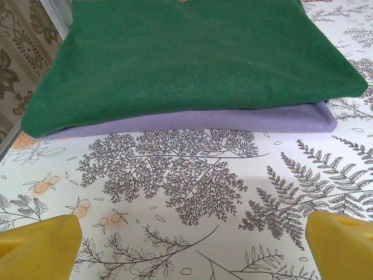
Question: does the gripper need to shift left to line up with the lilac t-shirt at 233,119
Reply YES or NO.
Answer: NO

Question: How far ahead along the tool axis is the lilac t-shirt at 233,119 from the TCP? Roughly is fine.
Answer: 0.11 meters

Question: what's the forward distance to the dark green t-shirt at 192,58 from the fingertips along the approach axis
Roughly is fine.
Answer: 0.14 meters

